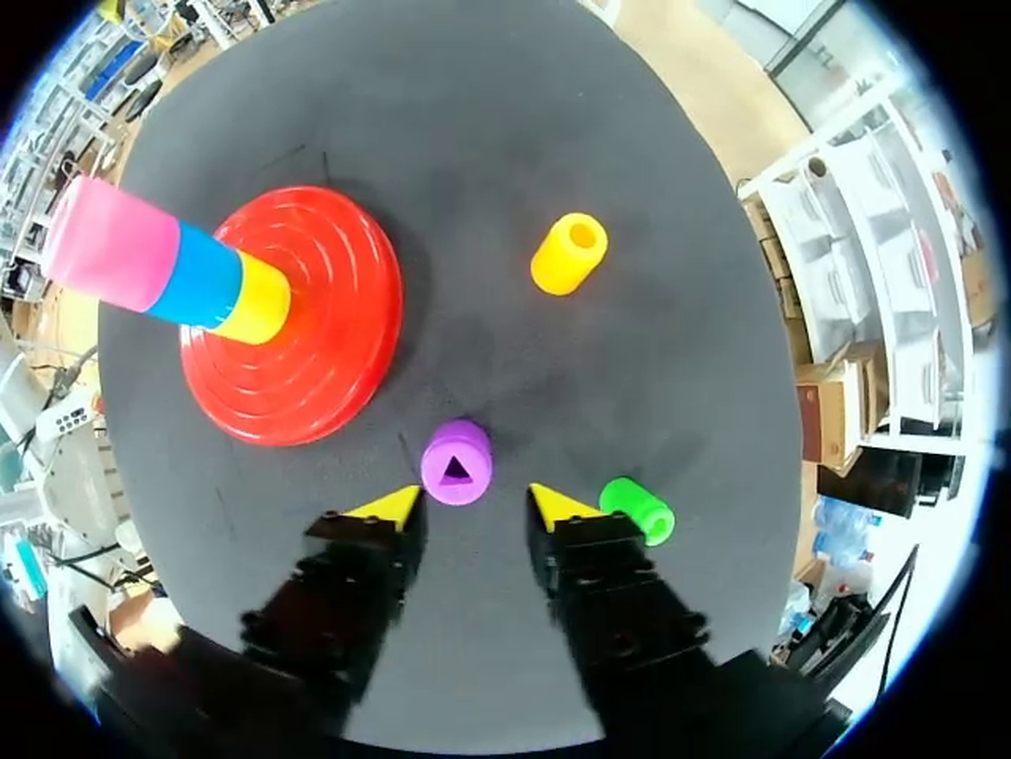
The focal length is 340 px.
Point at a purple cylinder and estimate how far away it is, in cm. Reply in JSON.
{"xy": [454, 460], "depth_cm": 14.6}
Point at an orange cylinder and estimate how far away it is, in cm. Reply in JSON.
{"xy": [569, 255], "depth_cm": 14.8}
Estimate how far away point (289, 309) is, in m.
0.165
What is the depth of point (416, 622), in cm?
18.6
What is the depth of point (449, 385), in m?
0.192
